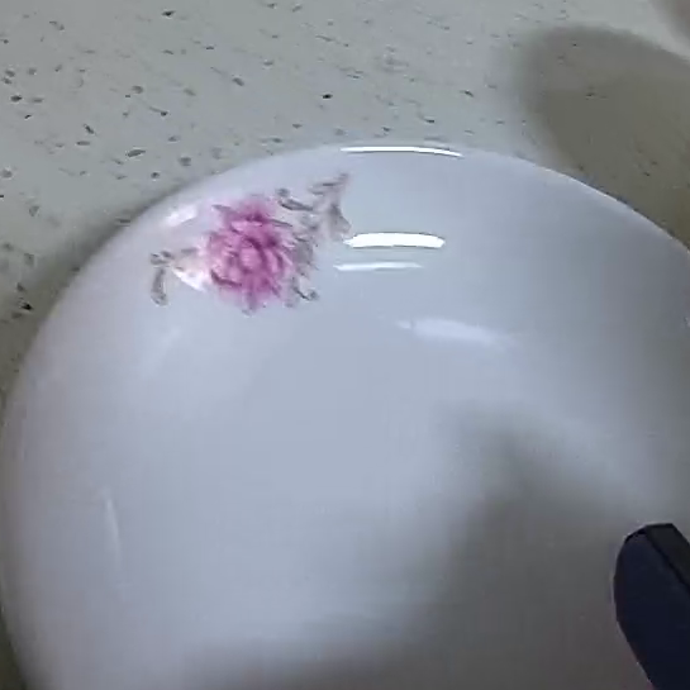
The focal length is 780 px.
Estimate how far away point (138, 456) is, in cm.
13.0
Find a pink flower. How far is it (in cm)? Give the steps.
Position in the image: (250, 252)
Endpoints: (238, 202), (262, 305)
Apparent size = sqrt((262 - 238)**2 + (305 - 202)**2) = 106 px
True size ~ 2.0 cm
Distance from the camera = focal length * true size / apparent size = 780 * 2.0 / 106 = 14.7 cm
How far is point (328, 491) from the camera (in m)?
0.14
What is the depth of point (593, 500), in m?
0.14
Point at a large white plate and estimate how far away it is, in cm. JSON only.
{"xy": [341, 434], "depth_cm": 14.4}
